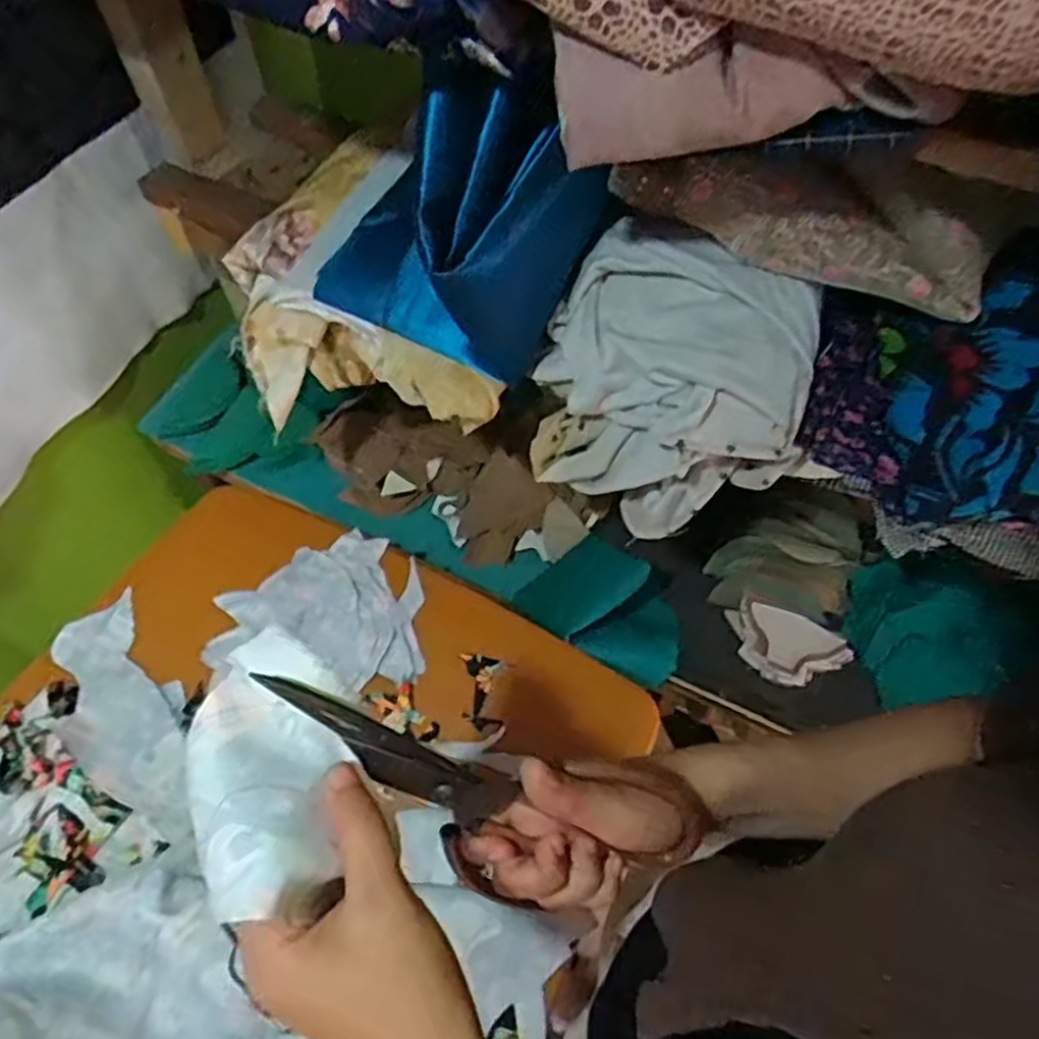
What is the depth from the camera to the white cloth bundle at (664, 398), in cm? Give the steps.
Edge pixels: (635, 221), (635, 538)
Actual span across the line of sight ≈ 23.6 cm
Span in pixels = 538 − 221 = 317 px
Focal length ≈ 770 px
Distance = focal length × actual span / span in pixels = 770 × 23.6 / 317 = 57.3 cm
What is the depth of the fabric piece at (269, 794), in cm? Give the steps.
Edge pixels: (277, 628), (294, 923)
Actual span across the line of sight ≈ 11.1 cm
Span in pixels = √((294 − 277)² + (923 − 628)²) = 295 px
Distance = focal length × actual span / span in pixels = 770 × 11.1 / 295 = 29.0 cm
